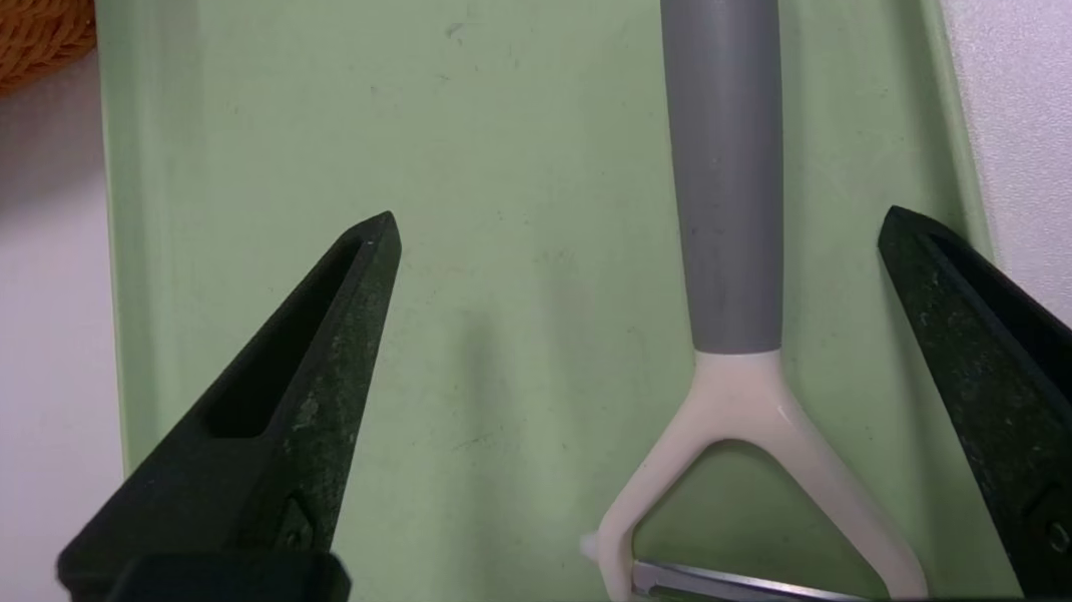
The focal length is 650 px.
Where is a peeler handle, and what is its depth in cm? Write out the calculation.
Location: (721, 56)
Opposite edges: (671, 142), (780, 135)
Size in pixels = sqrt((780 - 671)**2 + (142 - 135)**2) = 109 px
Real size ~ 2.1 cm
Depth = focal length * real size / size in pixels = 650 * 2.1 / 109 = 12.5 cm
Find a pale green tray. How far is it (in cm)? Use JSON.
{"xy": [383, 53], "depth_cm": 18.5}
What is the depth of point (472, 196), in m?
0.170
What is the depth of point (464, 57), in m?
0.173
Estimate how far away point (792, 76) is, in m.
0.134
